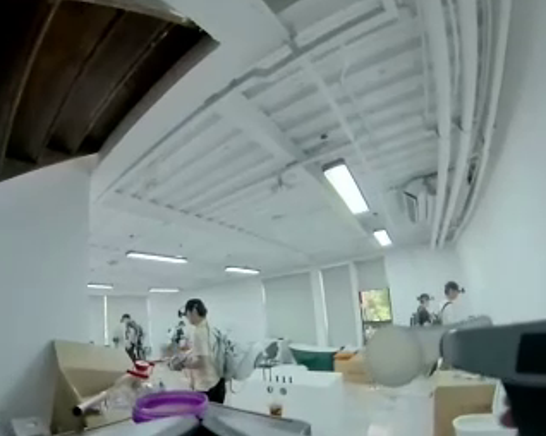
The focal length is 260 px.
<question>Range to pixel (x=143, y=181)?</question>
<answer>Approximately 7.8 ft.</answer>
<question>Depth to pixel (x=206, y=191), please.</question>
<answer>Approximately 9.4 ft.</answer>
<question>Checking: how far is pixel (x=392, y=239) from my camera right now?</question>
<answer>Approximately 17.0 ft.</answer>
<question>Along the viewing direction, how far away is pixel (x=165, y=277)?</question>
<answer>Approximately 16.6 ft.</answer>
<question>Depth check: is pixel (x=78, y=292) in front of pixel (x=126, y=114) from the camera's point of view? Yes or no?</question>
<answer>Yes.</answer>
